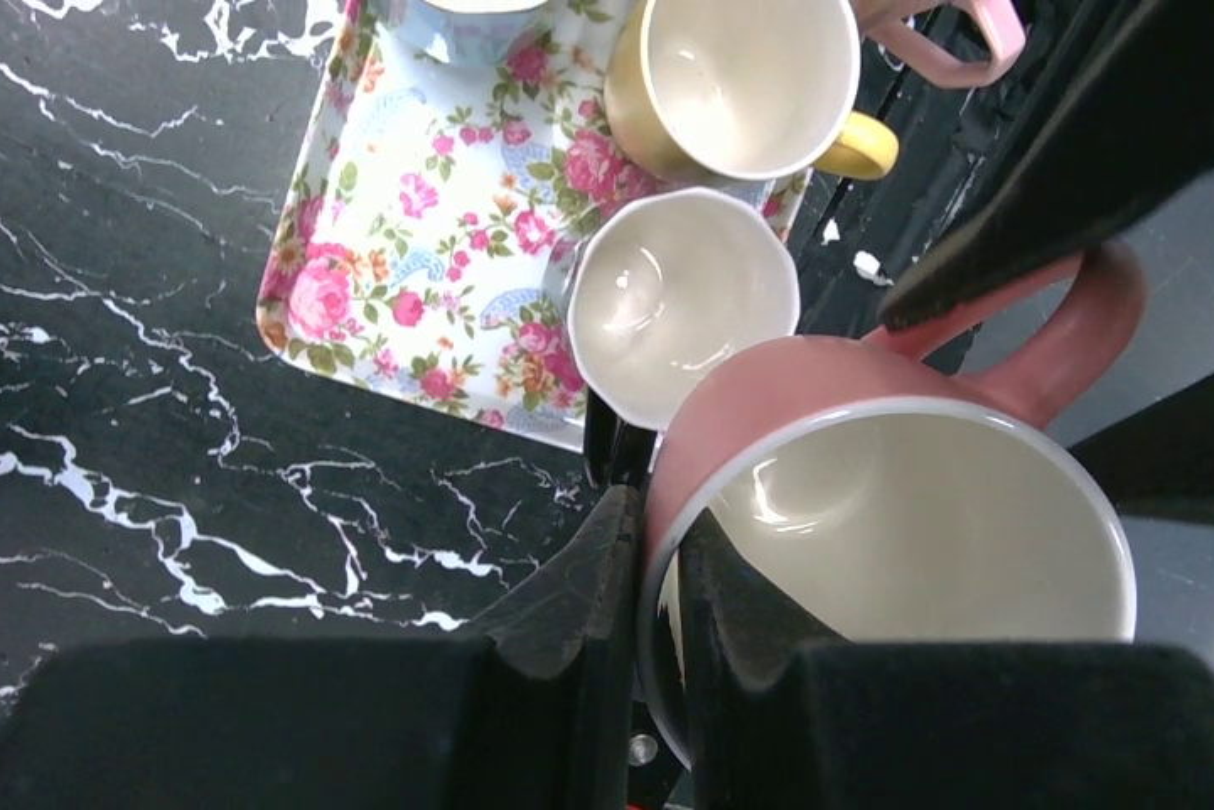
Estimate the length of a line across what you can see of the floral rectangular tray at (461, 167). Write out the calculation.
Physical size ≈ 16.0 cm
Edges: (410, 401), (516, 54)
Size in pixels = sqrt((516 - 410)^2 + (401 - 54)^2) = 363 px
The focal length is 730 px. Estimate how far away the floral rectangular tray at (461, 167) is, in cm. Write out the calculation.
Distance = focal length * physical size / size in pixels = 730 * 16.0 / 363 = 32.2 cm
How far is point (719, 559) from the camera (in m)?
0.102
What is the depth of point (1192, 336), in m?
0.485
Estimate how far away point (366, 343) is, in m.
0.328
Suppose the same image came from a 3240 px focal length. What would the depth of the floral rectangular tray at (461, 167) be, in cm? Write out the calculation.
Distance = focal length * physical size / size in pixels = 3240 * 16.0 / 363 = 142.8 cm
